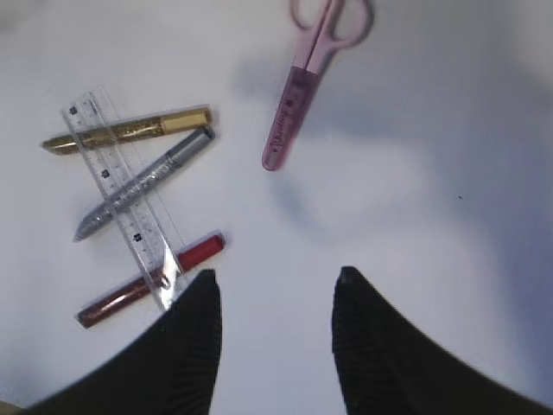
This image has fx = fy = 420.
| claw alignment to the scissors at (311, 78) | right by 2.7 centimeters, up by 2.7 centimeters |
| remaining stroke from the fingertips to the scissors at (311, 78) | 17.7 centimeters |
